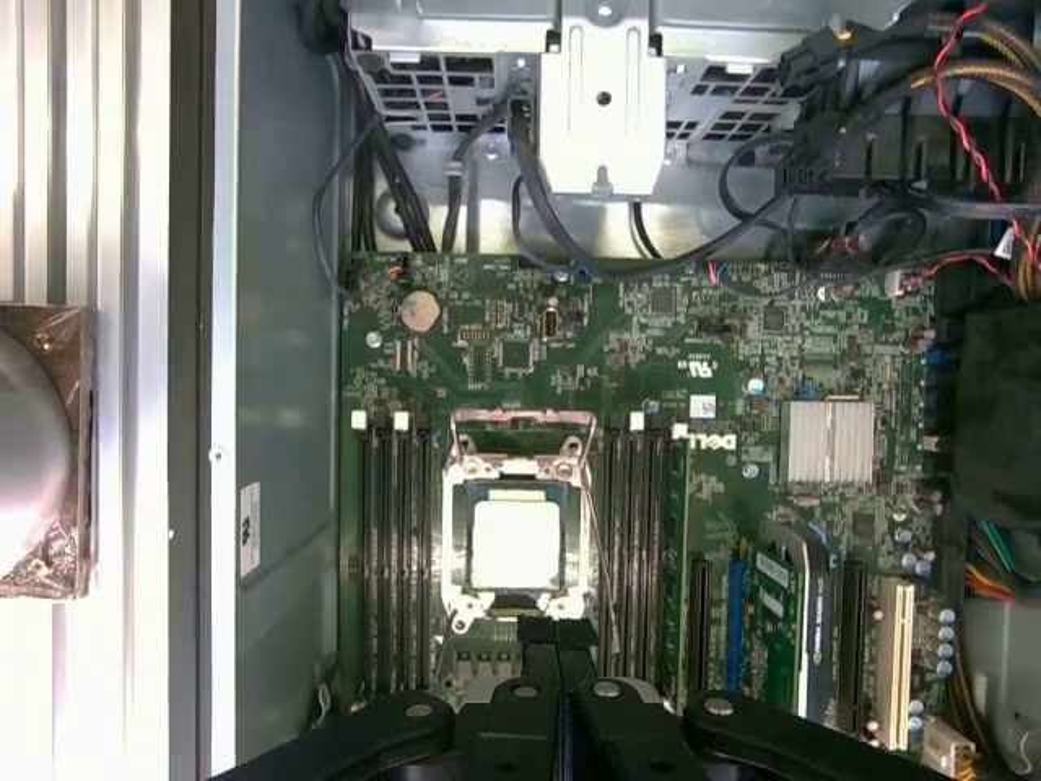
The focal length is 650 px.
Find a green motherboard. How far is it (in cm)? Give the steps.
Position in the image: (732, 422)
Edge pixels: (341, 478), (930, 519)
Size in the image = √((930 − 341)² + (519 − 478)²) = 590 px
True size ≈ 31.2 cm
Depth = focal length × true size ÷ size in the image = 650 × 31.2 ÷ 590 = 34.4 cm
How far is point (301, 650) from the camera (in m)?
0.289
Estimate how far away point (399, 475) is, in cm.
33.2
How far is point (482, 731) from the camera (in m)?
0.102
